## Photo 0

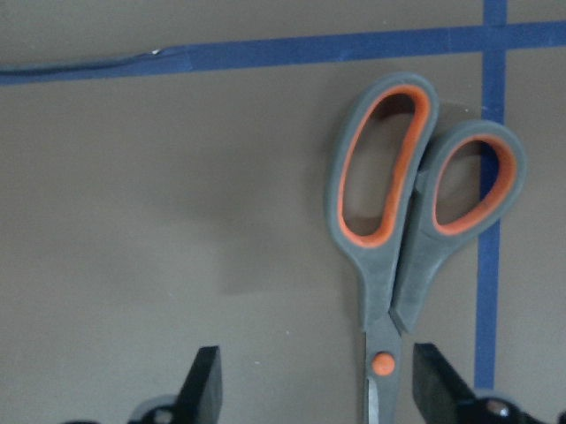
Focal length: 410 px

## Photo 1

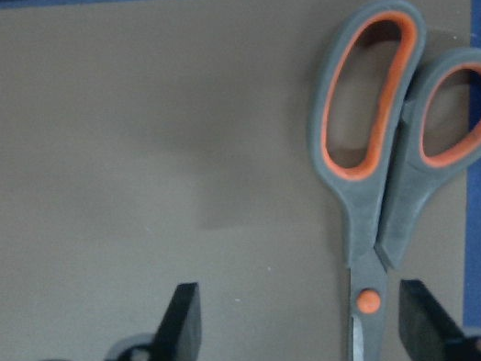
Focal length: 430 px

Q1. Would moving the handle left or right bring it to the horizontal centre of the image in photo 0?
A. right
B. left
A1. B. left

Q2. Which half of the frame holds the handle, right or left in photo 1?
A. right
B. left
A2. A. right

